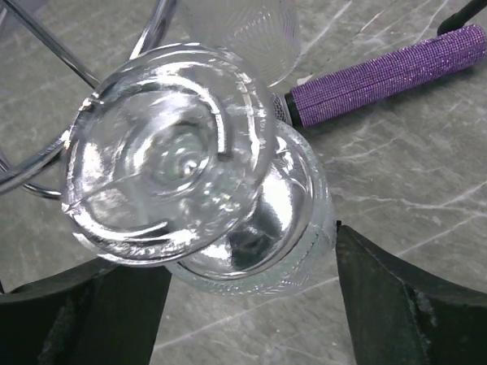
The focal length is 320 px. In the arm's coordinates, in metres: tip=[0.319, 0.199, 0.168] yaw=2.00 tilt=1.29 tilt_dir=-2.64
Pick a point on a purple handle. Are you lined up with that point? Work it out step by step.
Purple handle: at (351, 89)
Where the gripper would land if lowered vertically: (254, 232)
Error right in the image ≈ 0.057 m
Error up in the image ≈ 0.165 m
Image right, in the arm's axes = (cos(yaw), sin(yaw)) = (cos(2.00), sin(2.00)) = (-0.416, 0.909)
Image up, in the arm's axes = (-sin(yaw), cos(yaw)) = (-0.909, -0.416)
Move = error right × image right + error up × image up = 0.057 × (-0.416, 0.909) + 0.165 × (-0.909, -0.416) = (-0.174, -0.017) m
Target = tip + move = (0.319, 0.199) + (-0.174, -0.017) = (0.145, 0.182) m
Length of the move = √((-0.174)² + (-0.017)²) = 0.175 m
Lined up (within 0.02 m)? 0.175 ≥ 0.02, so no
